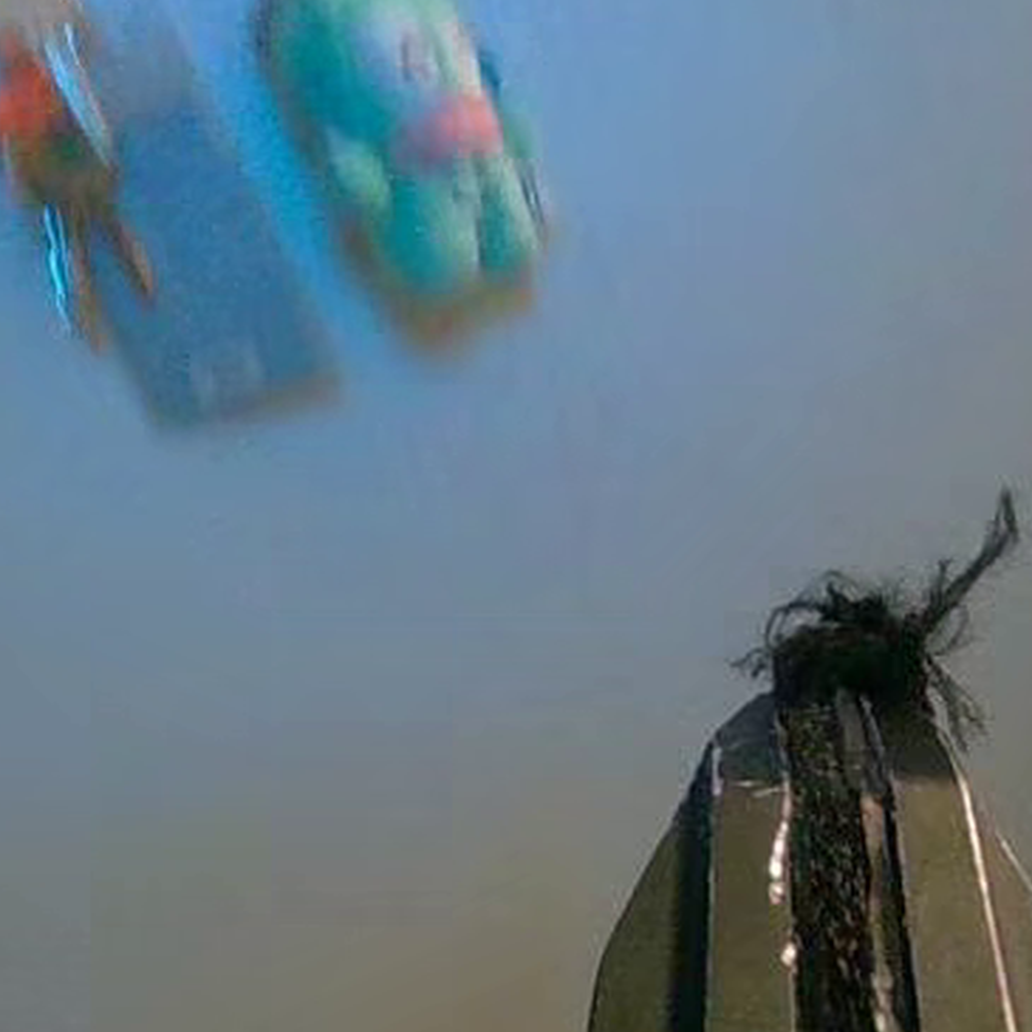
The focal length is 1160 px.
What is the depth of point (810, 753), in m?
0.091
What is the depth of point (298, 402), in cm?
33.7
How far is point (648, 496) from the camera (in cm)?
39.5
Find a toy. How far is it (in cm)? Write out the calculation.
Position in the image: (422, 117)
Endpoints: (290, 119), (467, 37)
Size in the image = sqrt((467 - 290)^2 + (119 - 37)^2) = 195 px
Real size: about 5.5 cm
Distance = focal length * real size / size in the image = 1160 * 5.5 / 195 = 32.7 cm
